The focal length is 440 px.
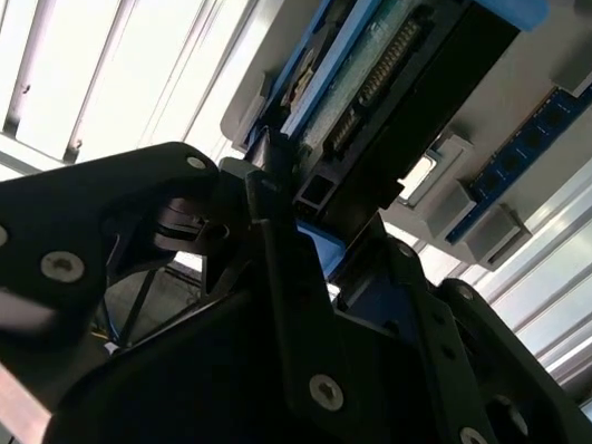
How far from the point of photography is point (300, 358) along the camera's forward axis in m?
0.07

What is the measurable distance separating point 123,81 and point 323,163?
0.19m

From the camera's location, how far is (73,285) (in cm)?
6.5

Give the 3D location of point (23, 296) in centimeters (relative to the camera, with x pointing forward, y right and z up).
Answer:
(6.0, -3.8, -1.0)

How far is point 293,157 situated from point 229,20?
0.14 metres

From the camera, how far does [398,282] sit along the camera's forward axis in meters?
0.11

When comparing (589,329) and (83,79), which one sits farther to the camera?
(589,329)

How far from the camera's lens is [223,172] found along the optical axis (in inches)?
4.59

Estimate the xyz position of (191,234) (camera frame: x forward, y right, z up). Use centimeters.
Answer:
(10.8, -2.6, -0.3)

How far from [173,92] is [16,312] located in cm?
22.3

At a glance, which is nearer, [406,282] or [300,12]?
[406,282]

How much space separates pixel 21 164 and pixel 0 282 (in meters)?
0.28

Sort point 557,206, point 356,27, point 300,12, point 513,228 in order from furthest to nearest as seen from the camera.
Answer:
point 557,206 → point 513,228 → point 300,12 → point 356,27

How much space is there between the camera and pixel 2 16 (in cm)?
23.7

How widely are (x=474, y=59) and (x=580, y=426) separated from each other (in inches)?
3.15

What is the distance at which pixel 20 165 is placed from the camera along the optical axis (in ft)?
0.95

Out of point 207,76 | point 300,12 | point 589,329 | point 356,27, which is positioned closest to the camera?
point 356,27

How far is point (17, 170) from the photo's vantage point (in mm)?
290

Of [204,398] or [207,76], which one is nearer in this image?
[204,398]

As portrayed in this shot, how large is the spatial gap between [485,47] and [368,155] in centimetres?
3.6

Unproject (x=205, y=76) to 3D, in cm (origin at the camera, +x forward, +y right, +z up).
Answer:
(25.6, -5.3, 8.6)

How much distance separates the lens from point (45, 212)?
0.07 meters

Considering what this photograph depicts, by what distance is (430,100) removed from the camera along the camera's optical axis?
106mm
